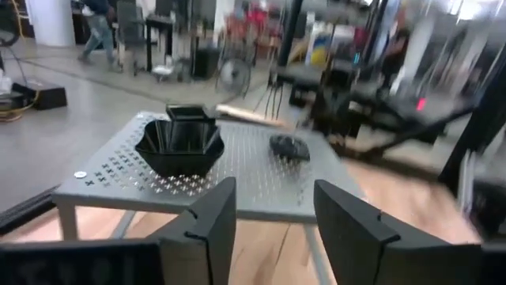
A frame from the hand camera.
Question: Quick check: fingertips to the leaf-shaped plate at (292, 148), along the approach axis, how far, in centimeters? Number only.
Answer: 26.8

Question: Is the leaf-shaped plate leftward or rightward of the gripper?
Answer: right

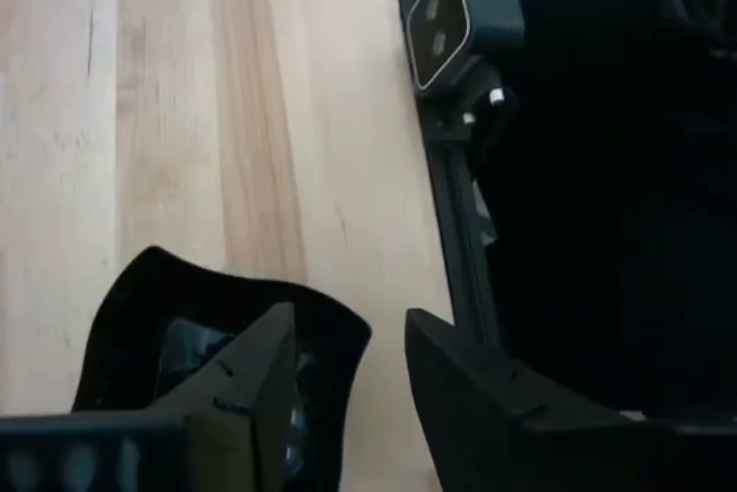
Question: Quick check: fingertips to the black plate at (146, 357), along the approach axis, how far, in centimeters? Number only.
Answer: 6.5

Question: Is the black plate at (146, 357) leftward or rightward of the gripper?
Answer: left

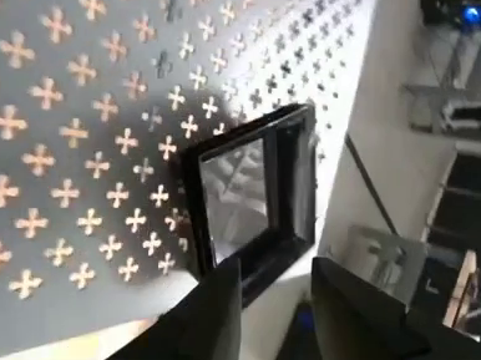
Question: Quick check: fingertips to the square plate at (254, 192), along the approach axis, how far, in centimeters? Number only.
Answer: 7.5

